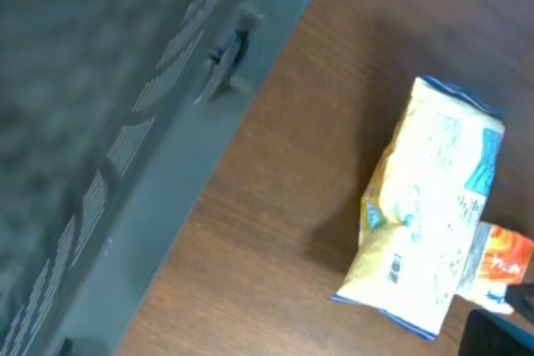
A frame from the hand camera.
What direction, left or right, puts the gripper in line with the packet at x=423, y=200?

right

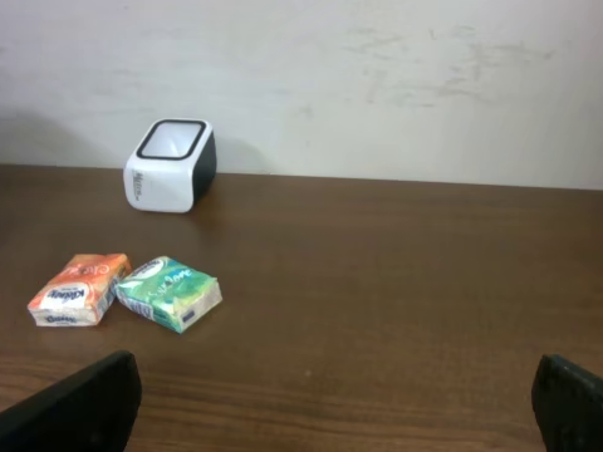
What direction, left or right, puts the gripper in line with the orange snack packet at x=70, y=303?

left

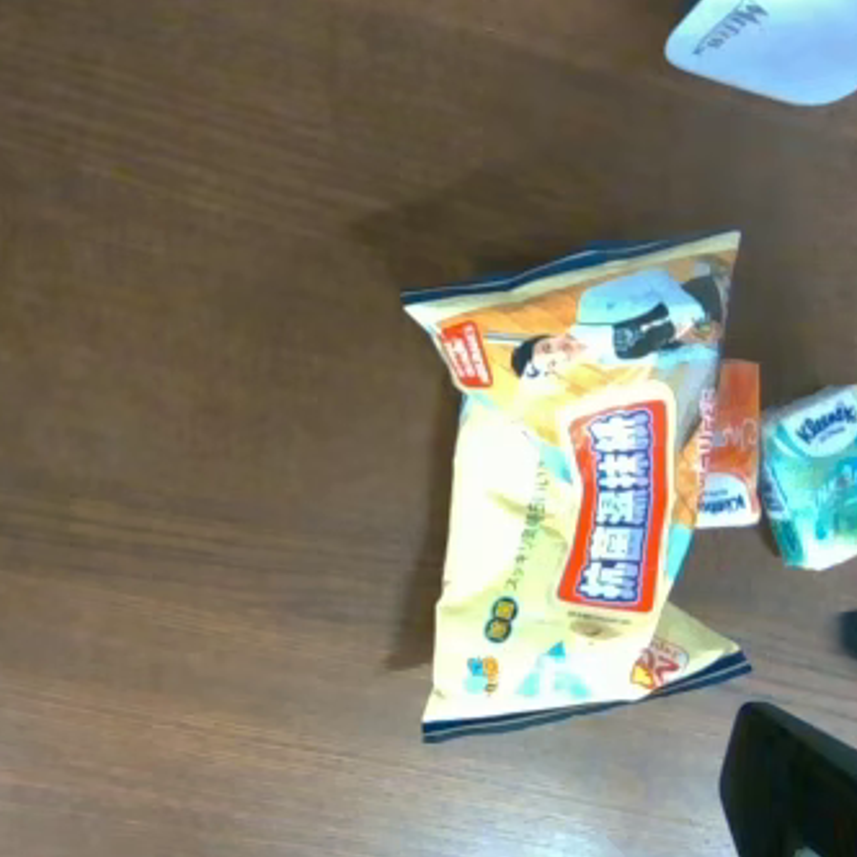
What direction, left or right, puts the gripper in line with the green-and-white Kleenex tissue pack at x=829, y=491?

right

